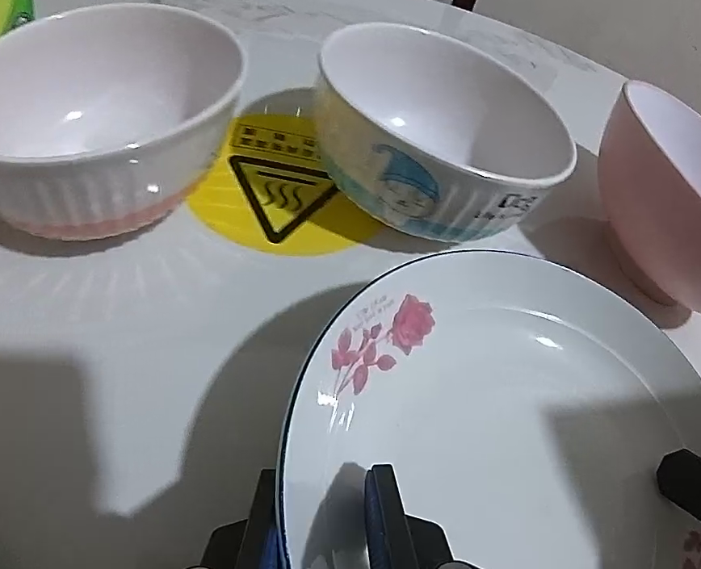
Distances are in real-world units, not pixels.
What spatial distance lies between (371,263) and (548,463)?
105mm

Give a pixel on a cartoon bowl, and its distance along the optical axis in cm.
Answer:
(438, 131), 25.2 cm

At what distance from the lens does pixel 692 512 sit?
5.02 inches

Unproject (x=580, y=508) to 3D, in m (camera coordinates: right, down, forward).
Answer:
(0.078, 0.071, 0.140)

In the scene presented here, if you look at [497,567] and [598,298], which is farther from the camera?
[598,298]

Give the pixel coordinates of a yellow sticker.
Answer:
(276, 203)

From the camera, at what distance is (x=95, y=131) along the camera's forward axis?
20.6 cm

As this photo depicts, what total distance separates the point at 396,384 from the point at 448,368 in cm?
2.2

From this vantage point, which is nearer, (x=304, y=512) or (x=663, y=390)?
(x=304, y=512)

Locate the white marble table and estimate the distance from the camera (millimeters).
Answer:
[26,308], 152 millimeters

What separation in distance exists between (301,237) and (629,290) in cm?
18.4

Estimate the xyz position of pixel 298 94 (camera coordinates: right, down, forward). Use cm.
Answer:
(-2.9, -11.1, 27.1)

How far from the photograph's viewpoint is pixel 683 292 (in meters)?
0.21

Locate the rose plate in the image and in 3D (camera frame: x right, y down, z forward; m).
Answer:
(502,405), at (0.051, 0.039, 0.156)

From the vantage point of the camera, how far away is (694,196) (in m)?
0.17

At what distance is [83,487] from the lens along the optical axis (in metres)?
0.12

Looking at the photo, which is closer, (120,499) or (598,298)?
(120,499)

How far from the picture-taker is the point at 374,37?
213 millimetres

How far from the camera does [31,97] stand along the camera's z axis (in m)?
0.17

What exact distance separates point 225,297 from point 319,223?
0.06 m

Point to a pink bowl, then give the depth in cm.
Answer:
(695, 203), 17.5 cm

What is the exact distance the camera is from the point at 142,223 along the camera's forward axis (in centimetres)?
16.3

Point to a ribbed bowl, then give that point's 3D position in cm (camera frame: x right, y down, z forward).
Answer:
[90,123], at (-11.9, -8.0, 20.2)
